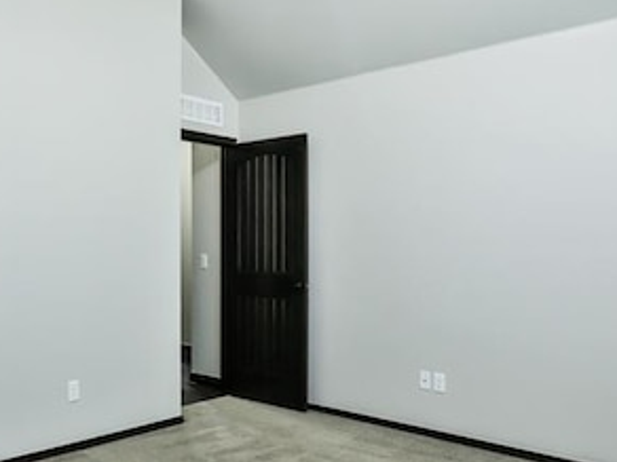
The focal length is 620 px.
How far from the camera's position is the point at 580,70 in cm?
398

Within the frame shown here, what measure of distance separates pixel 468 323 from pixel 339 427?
116cm

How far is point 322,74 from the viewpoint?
4926 mm

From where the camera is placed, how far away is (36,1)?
351cm

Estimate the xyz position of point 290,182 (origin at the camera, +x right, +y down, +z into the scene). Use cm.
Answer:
(-18, -39, 506)

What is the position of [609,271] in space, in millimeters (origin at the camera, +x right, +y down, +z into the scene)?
(1635, 230, 3865)

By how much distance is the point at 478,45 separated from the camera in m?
4.30

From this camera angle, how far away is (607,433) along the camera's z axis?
386 cm

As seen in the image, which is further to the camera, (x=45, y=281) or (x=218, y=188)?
(x=218, y=188)

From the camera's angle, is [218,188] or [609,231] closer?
[609,231]

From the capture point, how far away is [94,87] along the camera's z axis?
12.5ft

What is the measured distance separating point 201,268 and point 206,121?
1424mm

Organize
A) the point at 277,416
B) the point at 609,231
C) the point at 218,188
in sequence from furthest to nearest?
the point at 218,188 → the point at 277,416 → the point at 609,231

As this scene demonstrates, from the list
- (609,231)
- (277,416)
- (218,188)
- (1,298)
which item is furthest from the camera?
(218,188)

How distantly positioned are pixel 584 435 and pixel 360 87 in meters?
2.72

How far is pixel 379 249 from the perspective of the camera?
472 cm

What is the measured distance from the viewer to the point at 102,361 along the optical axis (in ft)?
12.5

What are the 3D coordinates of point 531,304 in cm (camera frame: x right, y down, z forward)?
(131, 46, 412)

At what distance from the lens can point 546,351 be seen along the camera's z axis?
13.3ft

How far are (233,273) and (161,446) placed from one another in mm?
1902

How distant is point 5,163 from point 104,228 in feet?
2.58

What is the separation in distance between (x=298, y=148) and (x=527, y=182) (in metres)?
1.68

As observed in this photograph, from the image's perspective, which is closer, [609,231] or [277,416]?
[609,231]
